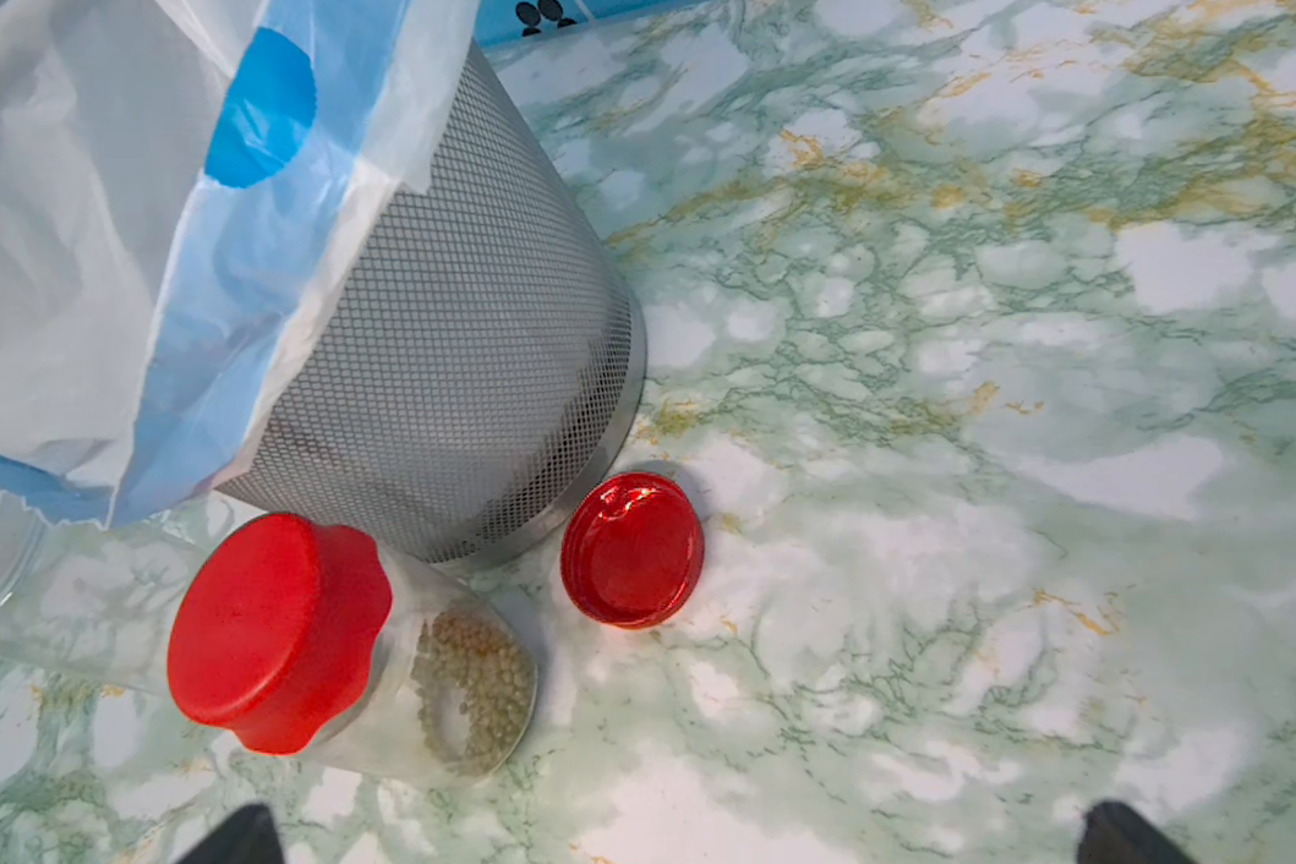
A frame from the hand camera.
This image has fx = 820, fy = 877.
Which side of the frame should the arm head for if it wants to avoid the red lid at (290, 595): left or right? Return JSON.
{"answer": "right"}
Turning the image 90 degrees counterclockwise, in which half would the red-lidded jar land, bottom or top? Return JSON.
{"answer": "bottom"}
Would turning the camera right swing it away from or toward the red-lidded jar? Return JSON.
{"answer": "away from"}
